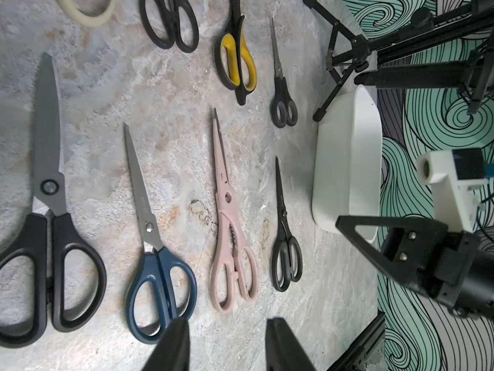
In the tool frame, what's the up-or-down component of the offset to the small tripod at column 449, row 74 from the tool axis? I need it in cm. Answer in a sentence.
In the wrist camera image, the vertical offset of the small tripod at column 449, row 74 from the gripper's pointing line is 7.3 cm up.
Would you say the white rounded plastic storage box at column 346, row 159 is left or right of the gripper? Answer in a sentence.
The white rounded plastic storage box at column 346, row 159 is positioned to the gripper's right.
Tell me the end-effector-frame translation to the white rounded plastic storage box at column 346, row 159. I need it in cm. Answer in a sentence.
Shift 18.2 cm to the right, 3.8 cm down and 29.0 cm forward.
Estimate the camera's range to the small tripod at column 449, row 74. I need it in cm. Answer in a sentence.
The distance between the lens and the small tripod at column 449, row 74 is 33.7 cm.
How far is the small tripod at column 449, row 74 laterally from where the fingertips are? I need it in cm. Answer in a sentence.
Laterally, the small tripod at column 449, row 74 lies away from the gripper tips by 30.8 cm to the right.
